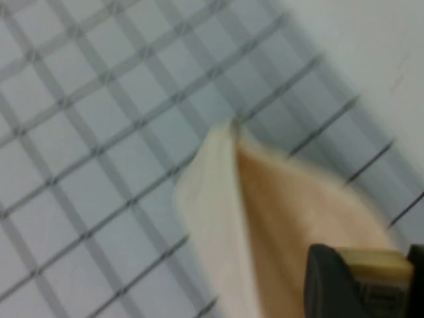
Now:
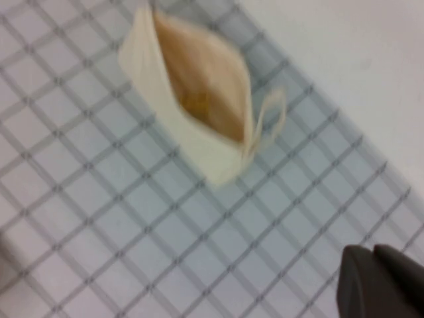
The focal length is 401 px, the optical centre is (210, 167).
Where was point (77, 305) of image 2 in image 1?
out of view
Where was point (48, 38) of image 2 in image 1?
[81, 161]
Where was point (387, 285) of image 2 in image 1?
on the gripper
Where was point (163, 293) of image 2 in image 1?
out of view
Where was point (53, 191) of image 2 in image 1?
out of view
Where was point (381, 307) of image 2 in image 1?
on the gripper
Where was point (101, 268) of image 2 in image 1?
out of view
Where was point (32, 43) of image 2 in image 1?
[58, 169]
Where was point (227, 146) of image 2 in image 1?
out of view
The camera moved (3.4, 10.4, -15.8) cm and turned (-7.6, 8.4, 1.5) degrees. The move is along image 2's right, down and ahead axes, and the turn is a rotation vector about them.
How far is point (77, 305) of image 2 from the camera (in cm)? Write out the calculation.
In image 1: out of view, so can't triangulate
Estimated depth: about 41.4 cm
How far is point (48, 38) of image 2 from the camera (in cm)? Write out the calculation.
In image 1: (81, 161)
Lens distortion: small
Without the rotation = (81, 161) rotated by (7.6, -8.4, -1.5) degrees = (10, 110)
Disparity in y = 110 - 38 = 72 px
Pixels from centre = 110 - 167 = -57 px
Depth = (focal length * move down - pixels from centre * move ahead) / disparity = (401 * 10.4 - (-57) * (-15.8)) / 72 = (4170.4 - 900.6) / 72 = 3269.8 / 72 = 45.4 cm
